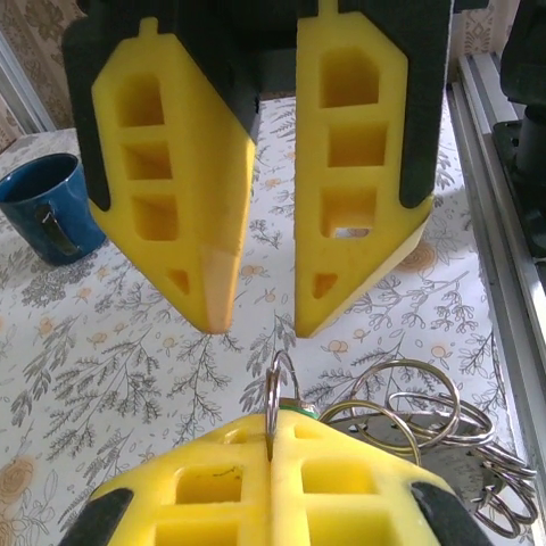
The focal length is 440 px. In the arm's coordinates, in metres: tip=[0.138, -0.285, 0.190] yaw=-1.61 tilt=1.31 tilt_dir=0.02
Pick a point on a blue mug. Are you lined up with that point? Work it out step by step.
Blue mug: pixel (60, 224)
Where the gripper would land if lowered straight down: below the image
Offset right in the image ≈ -0.228 m
Offset up in the image ≈ 0.301 m
Image right, in the arm's axes = (cos(yaw), sin(yaw)) = (cos(-1.61), sin(-1.61)) = (-0.039, -0.999)
Image up, in the arm's axes = (-sin(yaw), cos(yaw)) = (0.999, -0.039)
Move = offset right × image right + offset up × image up = -0.228 × (-0.039, -0.999) + 0.301 × (0.999, -0.039) = (0.310, 0.216) m
Target = tip + move = (0.138, -0.285) + (0.310, 0.216) = (0.448, -0.069) m
Length of the move = √(0.310² + 0.216²) = 0.378 m
Lined up (within 0.02 m)? 0.378 ≥ 0.02, so no
